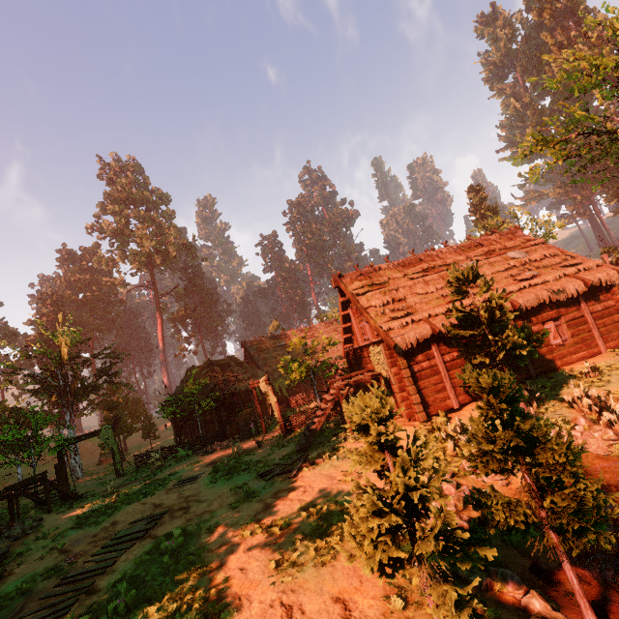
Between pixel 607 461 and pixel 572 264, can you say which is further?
pixel 572 264

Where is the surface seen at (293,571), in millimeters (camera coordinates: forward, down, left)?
(6555, 5541, 338)

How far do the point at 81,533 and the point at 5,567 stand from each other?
2.40 metres

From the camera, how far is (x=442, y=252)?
733 inches

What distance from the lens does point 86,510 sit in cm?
1457

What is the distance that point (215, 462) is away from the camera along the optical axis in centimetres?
1694

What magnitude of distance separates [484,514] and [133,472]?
2443 centimetres

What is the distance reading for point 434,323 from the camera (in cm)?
1369

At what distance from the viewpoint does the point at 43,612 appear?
23.8 feet

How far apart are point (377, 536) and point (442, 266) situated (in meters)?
15.8

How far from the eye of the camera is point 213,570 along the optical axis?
7117 millimetres

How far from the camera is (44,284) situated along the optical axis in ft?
232

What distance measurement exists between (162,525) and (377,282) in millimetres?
13803

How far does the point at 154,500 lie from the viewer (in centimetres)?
1266

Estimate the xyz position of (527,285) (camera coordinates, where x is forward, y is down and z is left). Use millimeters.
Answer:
(14898, -1141, -10499)

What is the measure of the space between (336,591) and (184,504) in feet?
26.9

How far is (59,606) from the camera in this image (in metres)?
7.28

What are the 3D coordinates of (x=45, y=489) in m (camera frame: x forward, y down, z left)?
(15.91, 9.27, 13.55)

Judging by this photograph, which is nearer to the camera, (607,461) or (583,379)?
(607,461)

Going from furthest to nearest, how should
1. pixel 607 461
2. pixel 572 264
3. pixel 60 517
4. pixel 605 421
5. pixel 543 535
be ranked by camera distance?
pixel 572 264 > pixel 60 517 > pixel 605 421 > pixel 607 461 > pixel 543 535

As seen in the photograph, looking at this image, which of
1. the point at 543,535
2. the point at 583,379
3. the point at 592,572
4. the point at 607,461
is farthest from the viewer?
the point at 583,379

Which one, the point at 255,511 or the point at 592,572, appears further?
the point at 255,511

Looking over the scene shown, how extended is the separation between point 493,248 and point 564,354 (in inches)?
274
